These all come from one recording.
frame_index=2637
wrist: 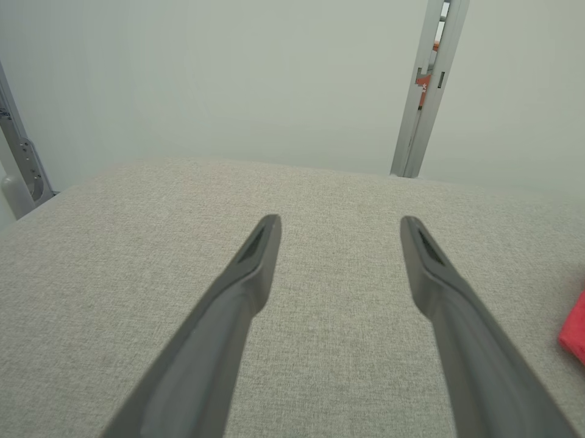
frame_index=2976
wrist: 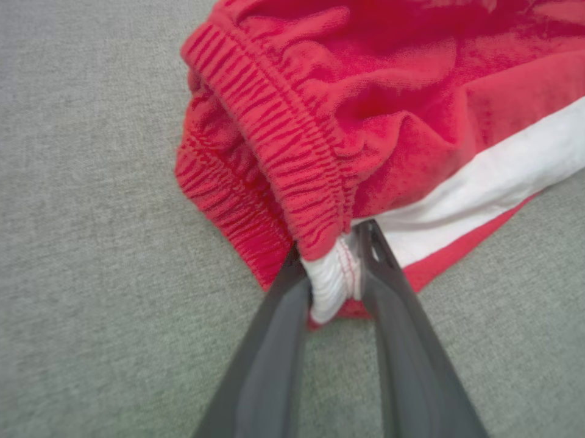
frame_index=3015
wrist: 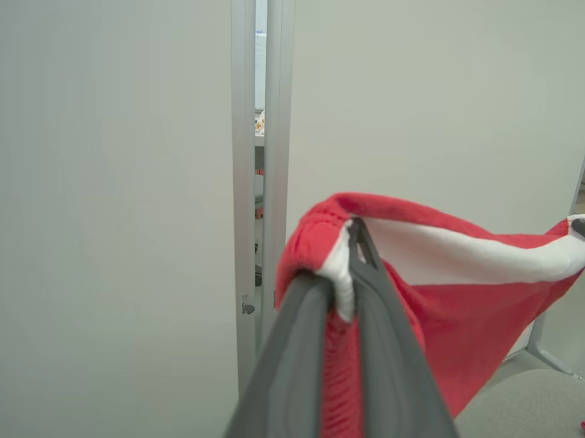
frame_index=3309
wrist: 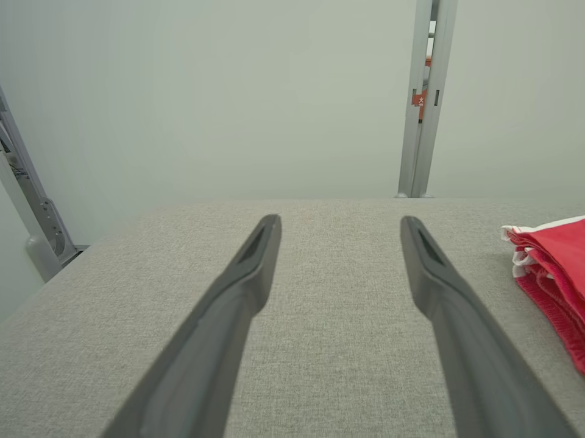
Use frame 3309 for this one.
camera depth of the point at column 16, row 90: 0.74 m
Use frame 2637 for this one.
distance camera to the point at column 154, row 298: 0.24 m
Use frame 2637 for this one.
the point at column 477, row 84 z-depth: 0.60 m
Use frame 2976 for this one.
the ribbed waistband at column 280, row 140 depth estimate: 0.08 m
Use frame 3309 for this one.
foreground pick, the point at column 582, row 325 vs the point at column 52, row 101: the point at column 582, row 325
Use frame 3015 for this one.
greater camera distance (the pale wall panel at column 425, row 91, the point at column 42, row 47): the pale wall panel at column 425, row 91
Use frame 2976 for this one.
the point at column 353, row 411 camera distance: 0.09 m
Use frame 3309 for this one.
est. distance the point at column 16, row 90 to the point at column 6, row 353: 0.75 m
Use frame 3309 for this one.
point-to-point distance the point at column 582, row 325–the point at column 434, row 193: 0.59 m
